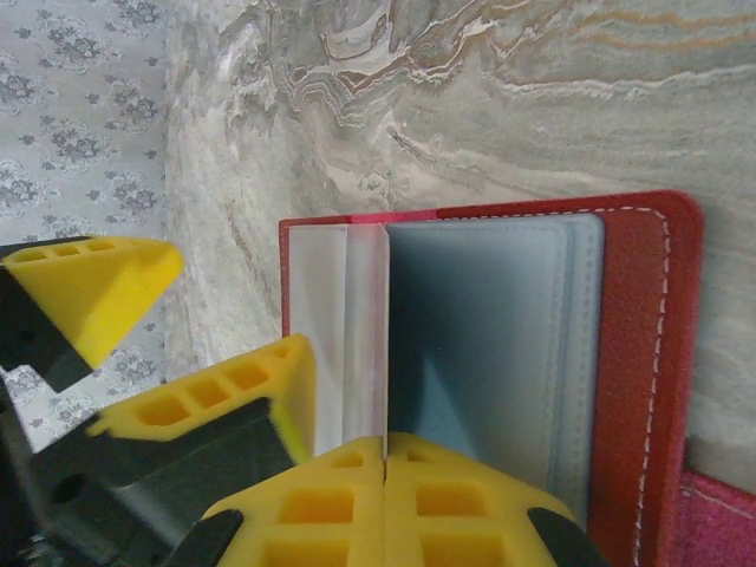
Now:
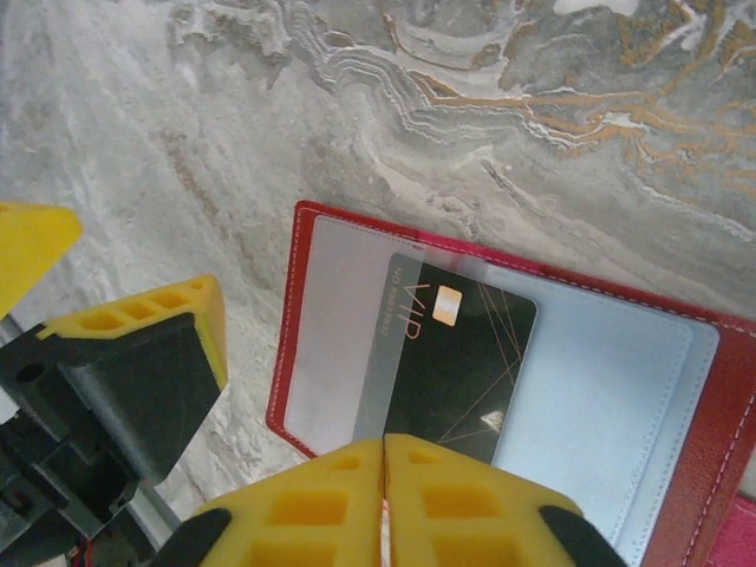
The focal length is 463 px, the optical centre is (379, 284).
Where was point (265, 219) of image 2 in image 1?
[273, 251]
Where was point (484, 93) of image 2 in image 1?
[382, 64]
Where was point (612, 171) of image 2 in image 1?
[477, 84]
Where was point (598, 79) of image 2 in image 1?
[452, 1]
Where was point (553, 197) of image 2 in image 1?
[438, 137]
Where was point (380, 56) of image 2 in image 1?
[321, 71]
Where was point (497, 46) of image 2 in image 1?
[384, 16]
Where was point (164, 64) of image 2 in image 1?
[224, 148]
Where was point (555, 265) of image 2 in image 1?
[451, 208]
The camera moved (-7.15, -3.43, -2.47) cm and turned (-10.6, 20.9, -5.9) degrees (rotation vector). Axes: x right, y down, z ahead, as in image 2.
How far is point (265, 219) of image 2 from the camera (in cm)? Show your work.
Match in image 1: (273, 251)
Lens distortion: small
Without the rotation = (273, 251) rotated by (10.6, -20.9, 5.9) degrees = (71, 125)
Disparity in x = 71 - 265 = -194 px
Pixels from centre = 71 - 379 = -308 px
Depth = (focal length * move right - pixels from centre * move ahead) / disparity = (463 * (-7.15) - (-308) * (-2.47)) / (-194) = (-3310.45 - 760.76) / (-194) = -4071.21 / (-194) = 21.0 cm
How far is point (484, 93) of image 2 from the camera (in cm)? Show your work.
Match in image 1: (382, 64)
Lens distortion: small
Without the rotation = (382, 64) rotated by (10.6, -20.9, 5.9) degrees = (228, -80)
Disparity in x = 228 - 484 = -256 px
Pixels from centre = 228 - 379 = -151 px
Depth = (focal length * move right - pixels from centre * move ahead) / disparity = (463 * (-7.15) - (-151) * (-2.47)) / (-256) = (-3310.45 - 372.97) / (-256) = -3683.42 / (-256) = 14.4 cm
